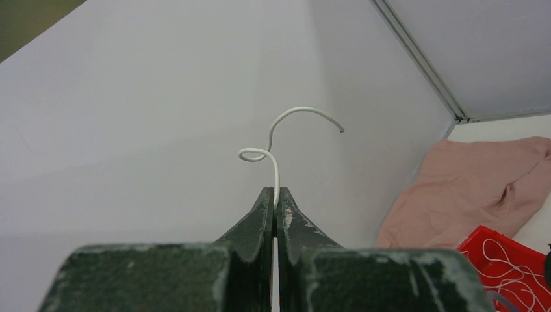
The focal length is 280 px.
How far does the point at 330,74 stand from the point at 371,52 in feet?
0.560

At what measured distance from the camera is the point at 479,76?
83.5 cm

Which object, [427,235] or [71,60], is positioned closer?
[71,60]

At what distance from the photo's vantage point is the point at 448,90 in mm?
941

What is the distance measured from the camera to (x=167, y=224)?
2.068 ft

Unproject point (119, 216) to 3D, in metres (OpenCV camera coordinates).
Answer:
(-0.344, 0.128, 0.597)

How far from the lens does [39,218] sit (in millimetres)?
550

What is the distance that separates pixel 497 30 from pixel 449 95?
26.0cm

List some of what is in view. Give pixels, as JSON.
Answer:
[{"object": "white cable", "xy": [276, 176]}]

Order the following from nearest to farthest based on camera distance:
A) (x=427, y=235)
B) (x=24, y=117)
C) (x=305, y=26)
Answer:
(x=24, y=117) → (x=427, y=235) → (x=305, y=26)

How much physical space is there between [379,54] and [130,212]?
81.6 cm

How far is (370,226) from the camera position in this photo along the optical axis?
83.8 cm

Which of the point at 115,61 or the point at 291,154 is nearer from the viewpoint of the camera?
the point at 115,61

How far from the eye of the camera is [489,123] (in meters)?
0.834

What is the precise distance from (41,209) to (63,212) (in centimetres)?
3.8

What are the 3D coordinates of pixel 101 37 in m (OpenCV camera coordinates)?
(-0.385, -0.257, 0.598)

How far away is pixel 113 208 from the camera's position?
23.43 inches

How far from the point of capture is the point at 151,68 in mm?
631
